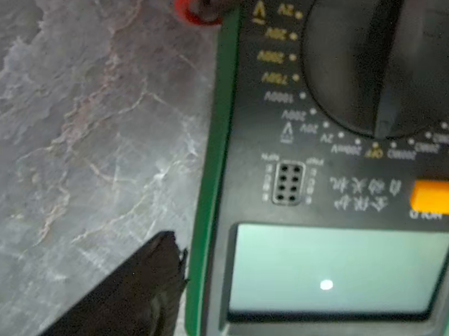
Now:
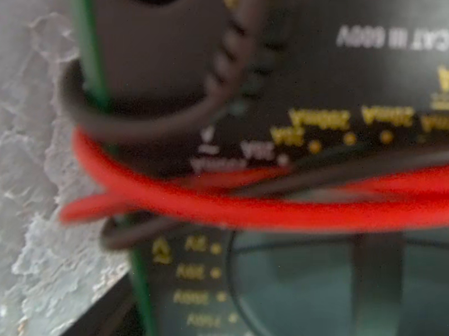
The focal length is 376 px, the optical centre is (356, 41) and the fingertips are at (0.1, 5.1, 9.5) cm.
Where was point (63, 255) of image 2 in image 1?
[38, 80]
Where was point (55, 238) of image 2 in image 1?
[33, 62]
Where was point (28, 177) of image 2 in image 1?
[15, 0]
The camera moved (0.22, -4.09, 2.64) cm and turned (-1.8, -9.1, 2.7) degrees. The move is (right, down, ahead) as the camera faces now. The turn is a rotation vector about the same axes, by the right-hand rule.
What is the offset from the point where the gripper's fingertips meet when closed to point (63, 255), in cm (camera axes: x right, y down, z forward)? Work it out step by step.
Same point in image 1: (38, 80)
Lens distortion: small
Corrected for the turn = (38, 80) rotated by (1.8, 9.1, -2.7) degrees = (131, 76)
Disparity in y = 76 - 255 = -179 px
Pixels from centre = 76 - 41 = 35 px
Depth = (focal length * move down - pixels from centre * move ahead) / disparity = (376 * (-4.09) - 35 * 2.64) / (-179) = (-1537.84 - 92.4) / (-179) = -1630.24 / (-179) = 9.1 cm
Right of the camera: about -7.1 cm
Down from the camera: about 4.9 cm
From the fingertips = (right, down, depth) - fingertips = (-7.1, 4.9, 9.1) - (0.1, 5.1, 9.5) = (-7.2, -0.2, -0.4) cm
Between the fingers? no
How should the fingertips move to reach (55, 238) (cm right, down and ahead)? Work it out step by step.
Same point in image 1: (33, 62)
Lens distortion: small
Corrected for the turn = (33, 62) rotated by (1.8, 9.1, -2.7) degrees = (126, 61)
Disparity in y = 61 - 238 = -177 px
Pixels from centre = 61 - 41 = 20 px
Depth = (focal length * move down - pixels from centre * move ahead) / disparity = (376 * (-4.09) - 20 * 2.64) / (-177) = (-1537.84 - 52.8) / (-177) = -1590.64 / (-177) = 9.0 cm
Right of the camera: about -7.2 cm
Down from the camera: about 4.4 cm
From the fingertips = (right, down, depth) - fingertips = (-7.2, 4.4, 9.0) - (0.1, 5.1, 9.5) = (-7.3, -0.7, -0.5) cm
Between the fingers? no
